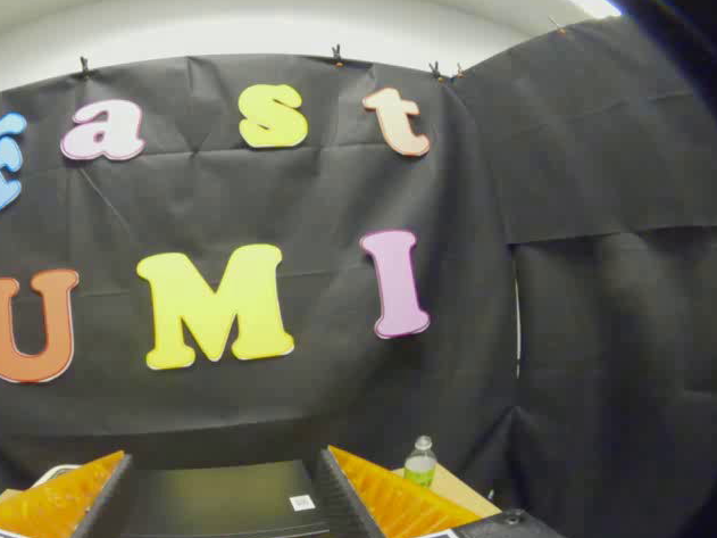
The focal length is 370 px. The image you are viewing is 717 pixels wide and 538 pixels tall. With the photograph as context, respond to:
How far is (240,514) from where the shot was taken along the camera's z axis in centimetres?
37.2

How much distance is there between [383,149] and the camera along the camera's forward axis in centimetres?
115.0

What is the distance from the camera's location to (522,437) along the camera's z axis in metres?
1.089

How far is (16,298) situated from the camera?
0.589m

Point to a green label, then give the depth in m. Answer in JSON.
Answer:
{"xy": [420, 462], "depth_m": 0.588}

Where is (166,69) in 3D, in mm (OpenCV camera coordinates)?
(-537, -786, 915)

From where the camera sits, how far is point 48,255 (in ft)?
2.151

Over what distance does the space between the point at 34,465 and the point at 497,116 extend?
1972 mm

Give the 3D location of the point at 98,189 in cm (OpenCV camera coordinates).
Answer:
(-63.9, -26.3, 74.8)

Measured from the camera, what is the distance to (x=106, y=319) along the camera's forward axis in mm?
687

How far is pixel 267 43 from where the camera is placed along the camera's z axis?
112.8cm

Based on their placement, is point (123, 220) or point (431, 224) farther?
point (431, 224)

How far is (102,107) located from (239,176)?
51.2 centimetres

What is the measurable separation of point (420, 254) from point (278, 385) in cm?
57.7

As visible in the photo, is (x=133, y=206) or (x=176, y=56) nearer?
(x=133, y=206)

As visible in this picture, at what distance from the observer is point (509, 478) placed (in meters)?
1.080

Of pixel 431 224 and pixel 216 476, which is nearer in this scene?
pixel 216 476

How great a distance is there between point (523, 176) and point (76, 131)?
1.440m
